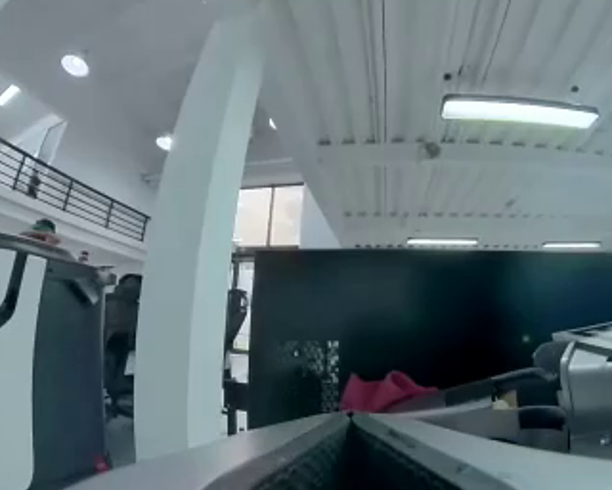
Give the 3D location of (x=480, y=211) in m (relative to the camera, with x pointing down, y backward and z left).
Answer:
(-0.564, -3.970, -2.679)

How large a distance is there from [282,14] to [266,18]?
215mm

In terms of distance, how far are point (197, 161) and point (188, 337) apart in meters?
0.650

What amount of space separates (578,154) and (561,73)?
1.276 m

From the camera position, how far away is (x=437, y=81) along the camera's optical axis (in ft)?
6.281

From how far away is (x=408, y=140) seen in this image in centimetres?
267.4

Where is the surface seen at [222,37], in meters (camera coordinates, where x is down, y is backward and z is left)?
(-1.052, -1.308, 0.442)

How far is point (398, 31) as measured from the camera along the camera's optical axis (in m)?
1.591

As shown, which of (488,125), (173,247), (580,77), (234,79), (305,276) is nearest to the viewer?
(305,276)

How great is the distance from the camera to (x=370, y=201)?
4.137 m

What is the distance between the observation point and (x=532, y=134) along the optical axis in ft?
7.211

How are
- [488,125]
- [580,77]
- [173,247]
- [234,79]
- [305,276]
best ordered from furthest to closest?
[488,125]
[580,77]
[234,79]
[173,247]
[305,276]

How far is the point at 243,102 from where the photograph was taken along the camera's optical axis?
1268mm

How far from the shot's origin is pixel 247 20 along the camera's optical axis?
4.272 ft

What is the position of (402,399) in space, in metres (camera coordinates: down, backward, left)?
(0.094, -0.154, -0.058)

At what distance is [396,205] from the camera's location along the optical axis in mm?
4167

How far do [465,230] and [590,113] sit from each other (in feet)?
10.036

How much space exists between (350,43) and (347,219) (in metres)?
3.125

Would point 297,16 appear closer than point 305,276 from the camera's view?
No

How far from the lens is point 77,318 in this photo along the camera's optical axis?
3.018 feet

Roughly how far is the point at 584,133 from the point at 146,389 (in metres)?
3.729

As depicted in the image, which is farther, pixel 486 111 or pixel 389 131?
pixel 389 131

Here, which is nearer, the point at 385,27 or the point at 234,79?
the point at 234,79
